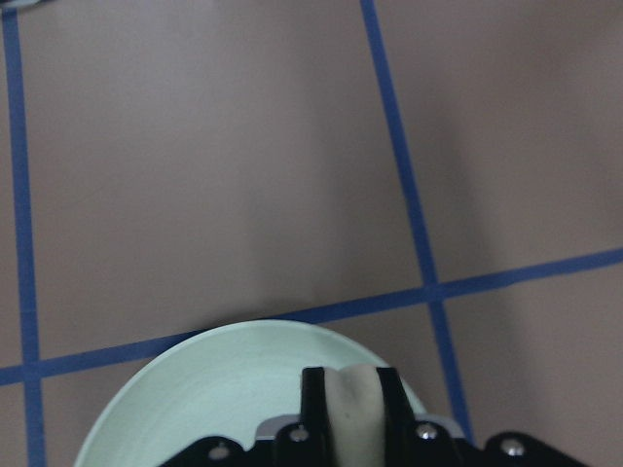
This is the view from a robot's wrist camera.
The z-distance from the camera to the spot at 272,297 is 272 mm.
Straight-line distance, the spot at 62,203 to the spot at 57,426: 129 mm.
The estimated depth of the spot at 386,237 from the camera is 284 mm.
The range from the camera to the spot at 395,348 is 271 mm.
The spot at 244,391 lies at roughly 258 mm from the camera.
In camera coordinates, the spot at 25,369 has a depth of 256 mm.
